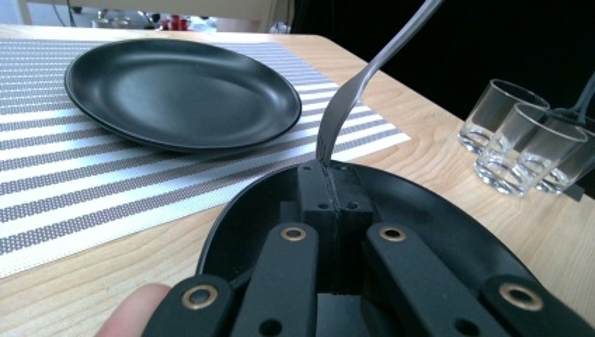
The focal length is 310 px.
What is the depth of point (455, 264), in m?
0.21
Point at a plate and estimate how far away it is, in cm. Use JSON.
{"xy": [183, 94], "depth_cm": 31.0}
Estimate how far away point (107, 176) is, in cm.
21.5
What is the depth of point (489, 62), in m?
1.00
